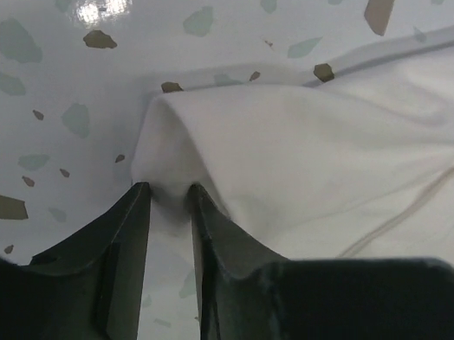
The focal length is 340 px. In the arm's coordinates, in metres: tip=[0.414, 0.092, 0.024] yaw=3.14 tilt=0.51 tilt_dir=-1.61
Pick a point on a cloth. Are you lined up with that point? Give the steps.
Cloth: at (341, 167)
Going straight down, the gripper lands at: (170, 182)
Error right in the image ≈ 0.079 m
Error up in the image ≈ 0.007 m
Image right, in the arm's axes = (cos(yaw), sin(yaw)) = (cos(3.14), sin(3.14)) = (-1.000, 0.002)
Image up, in the arm's axes = (-sin(yaw), cos(yaw)) = (-0.002, -1.000)
Move = error right × image right + error up × image up = 0.079 × (-1.000, 0.002) + 0.007 × (-0.002, -1.000) = (-0.079, -0.007) m
Goal = tip + move = (0.414, 0.092) + (-0.079, -0.007) = (0.335, 0.085) m
Length of the move = √((-0.079)² + (-0.007)²) = 0.079 m
Lined up (within 0.02 m)? 0.079 ≥ 0.02, so no
